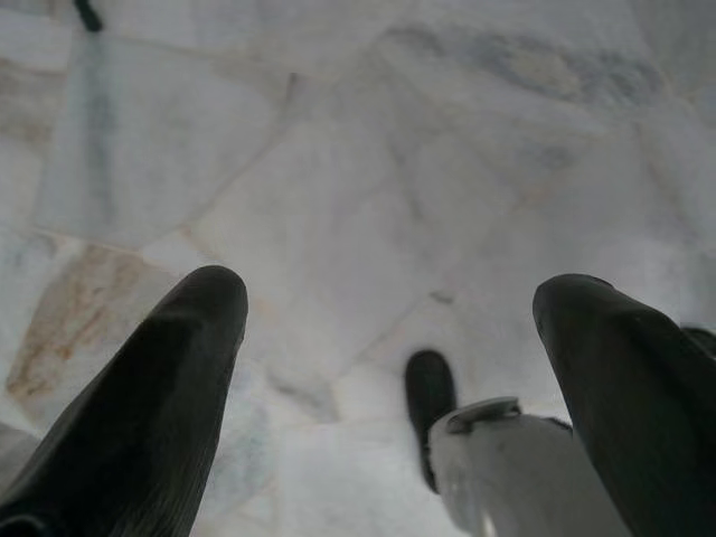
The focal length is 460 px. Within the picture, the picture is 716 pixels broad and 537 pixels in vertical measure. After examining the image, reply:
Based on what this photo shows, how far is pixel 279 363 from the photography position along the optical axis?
641 mm

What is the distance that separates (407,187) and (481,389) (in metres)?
0.297

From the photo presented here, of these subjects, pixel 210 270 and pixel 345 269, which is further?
pixel 345 269

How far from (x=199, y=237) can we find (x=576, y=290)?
62.2 cm

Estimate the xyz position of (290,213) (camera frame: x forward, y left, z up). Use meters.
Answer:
(0.644, 0.099, 0.069)

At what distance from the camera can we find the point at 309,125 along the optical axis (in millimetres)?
644

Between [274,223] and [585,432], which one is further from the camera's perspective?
[274,223]

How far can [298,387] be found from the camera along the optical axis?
63.9 centimetres

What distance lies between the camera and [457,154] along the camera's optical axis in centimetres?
63.3

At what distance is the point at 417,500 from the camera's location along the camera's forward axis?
2.052ft

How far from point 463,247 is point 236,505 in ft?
1.589

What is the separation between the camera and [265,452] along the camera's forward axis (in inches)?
25.16

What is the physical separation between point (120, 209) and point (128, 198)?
20 mm

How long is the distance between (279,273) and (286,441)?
237 mm

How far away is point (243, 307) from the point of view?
3.95 inches

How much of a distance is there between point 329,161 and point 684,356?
1.986 ft

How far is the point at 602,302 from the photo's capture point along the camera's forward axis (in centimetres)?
8.3

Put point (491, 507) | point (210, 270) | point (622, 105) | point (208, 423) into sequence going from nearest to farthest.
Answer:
point (208, 423) < point (210, 270) < point (491, 507) < point (622, 105)

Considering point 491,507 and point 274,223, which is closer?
point 491,507

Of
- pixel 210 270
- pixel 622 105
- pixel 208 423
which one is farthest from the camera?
pixel 622 105

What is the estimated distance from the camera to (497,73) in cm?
63.4

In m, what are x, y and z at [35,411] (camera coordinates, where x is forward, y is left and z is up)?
(0.662, 0.477, -0.219)

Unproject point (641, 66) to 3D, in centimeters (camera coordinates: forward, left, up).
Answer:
(62.5, -38.7, 26.9)
